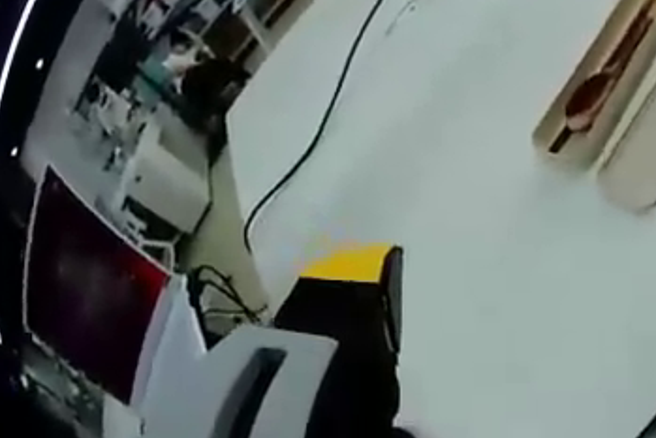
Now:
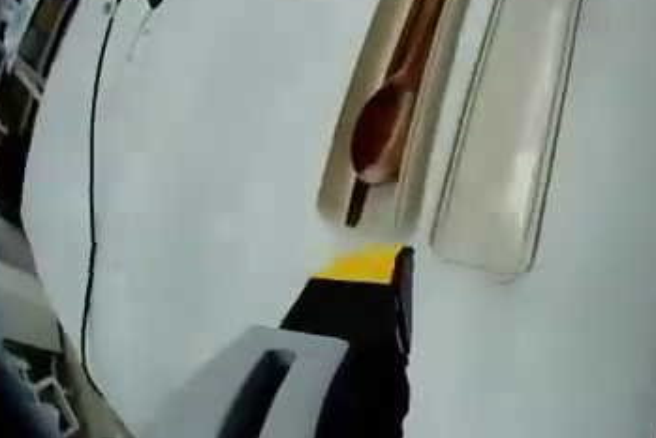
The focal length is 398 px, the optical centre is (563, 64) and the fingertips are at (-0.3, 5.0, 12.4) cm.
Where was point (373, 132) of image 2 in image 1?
[582, 100]
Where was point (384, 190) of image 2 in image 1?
[581, 136]
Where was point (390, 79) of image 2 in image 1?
[604, 70]
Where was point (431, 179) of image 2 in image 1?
[613, 137]
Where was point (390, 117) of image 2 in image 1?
[596, 93]
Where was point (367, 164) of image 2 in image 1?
[575, 117]
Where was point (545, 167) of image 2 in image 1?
out of view
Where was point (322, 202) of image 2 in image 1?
[536, 135]
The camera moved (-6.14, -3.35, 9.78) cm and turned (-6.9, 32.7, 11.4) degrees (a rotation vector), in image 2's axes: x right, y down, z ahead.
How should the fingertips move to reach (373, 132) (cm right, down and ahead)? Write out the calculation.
Match in image 1: (582, 100)
Lens distortion: too large to triangulate
Depth: about 19.7 cm
Right of the camera: about -10.4 cm
Down from the camera: about 3.7 cm
From the fingertips = (right, down, depth) - fingertips = (-10.4, 3.7, 19.7) - (-0.3, 5.0, 12.4) = (-10.1, -1.3, 7.3) cm
If I closed now, would that point be between the fingertips? no
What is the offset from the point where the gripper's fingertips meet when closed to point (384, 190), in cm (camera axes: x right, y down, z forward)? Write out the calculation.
Match in image 1: (581, 136)
Lens distortion: too large to triangulate
Depth: about 19.8 cm
Right of the camera: about -10.0 cm
Down from the camera: about 7.0 cm
From the fingertips = (right, down, depth) - fingertips = (-10.0, 7.0, 19.8) - (-0.3, 5.0, 12.4) = (-9.7, 2.0, 7.4) cm
If I closed now, would that point be between the fingertips? no
